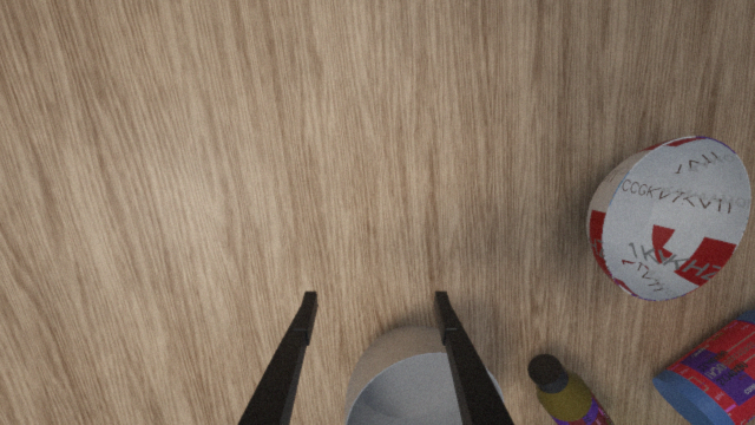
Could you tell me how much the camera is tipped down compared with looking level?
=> 75 degrees
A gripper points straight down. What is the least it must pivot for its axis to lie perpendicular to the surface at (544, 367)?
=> 90 degrees
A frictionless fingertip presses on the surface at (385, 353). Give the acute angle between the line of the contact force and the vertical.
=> 86 degrees
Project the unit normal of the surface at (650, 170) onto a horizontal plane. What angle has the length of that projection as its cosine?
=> 47 degrees
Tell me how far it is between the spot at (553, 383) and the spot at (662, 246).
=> 0.154 m
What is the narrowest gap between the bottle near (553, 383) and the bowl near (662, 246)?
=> 0.084 m
